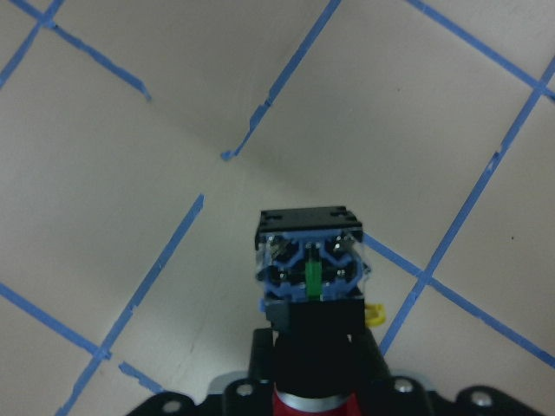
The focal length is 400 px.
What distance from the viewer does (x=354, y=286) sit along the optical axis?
0.12 meters

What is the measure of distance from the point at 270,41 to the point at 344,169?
0.16 metres

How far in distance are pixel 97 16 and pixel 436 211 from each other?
1.355 feet

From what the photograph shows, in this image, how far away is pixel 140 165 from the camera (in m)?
0.41

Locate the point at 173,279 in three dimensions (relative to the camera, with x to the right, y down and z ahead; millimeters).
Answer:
(-108, 71, 409)

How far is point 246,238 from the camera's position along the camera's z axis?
1.364 ft

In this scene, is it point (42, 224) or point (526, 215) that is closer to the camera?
point (42, 224)

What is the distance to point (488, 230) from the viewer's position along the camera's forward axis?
1.414 feet

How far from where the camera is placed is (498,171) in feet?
1.43

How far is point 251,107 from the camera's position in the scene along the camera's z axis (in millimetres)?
425

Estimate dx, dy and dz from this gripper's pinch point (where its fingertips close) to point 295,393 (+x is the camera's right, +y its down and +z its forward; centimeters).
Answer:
(-0.8, -0.2, -3.9)

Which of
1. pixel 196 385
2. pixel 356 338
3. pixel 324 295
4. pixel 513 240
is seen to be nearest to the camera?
pixel 324 295

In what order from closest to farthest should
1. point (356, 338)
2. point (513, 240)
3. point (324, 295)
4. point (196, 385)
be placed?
point (324, 295) → point (356, 338) → point (196, 385) → point (513, 240)

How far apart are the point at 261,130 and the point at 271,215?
0.982 feet

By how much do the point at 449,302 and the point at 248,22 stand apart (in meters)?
0.37

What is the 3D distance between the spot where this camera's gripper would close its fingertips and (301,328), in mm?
43

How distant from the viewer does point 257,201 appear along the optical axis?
1.375 ft

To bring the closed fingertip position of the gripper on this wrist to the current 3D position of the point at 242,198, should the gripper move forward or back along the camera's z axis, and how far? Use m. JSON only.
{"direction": "forward", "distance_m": 0.258}

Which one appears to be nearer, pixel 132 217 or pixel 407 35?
pixel 132 217

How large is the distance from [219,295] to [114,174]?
0.16 metres

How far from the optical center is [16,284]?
0.40 m

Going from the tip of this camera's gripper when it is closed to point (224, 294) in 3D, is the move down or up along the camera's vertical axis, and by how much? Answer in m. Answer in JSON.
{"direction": "down", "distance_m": 0.029}

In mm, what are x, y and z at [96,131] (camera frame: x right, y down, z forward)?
(-188, -81, 414)

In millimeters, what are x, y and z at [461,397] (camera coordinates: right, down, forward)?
(48, 50, 106)

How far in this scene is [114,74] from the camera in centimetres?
41.8

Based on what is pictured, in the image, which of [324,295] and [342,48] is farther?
[342,48]

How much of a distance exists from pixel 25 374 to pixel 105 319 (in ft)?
0.31
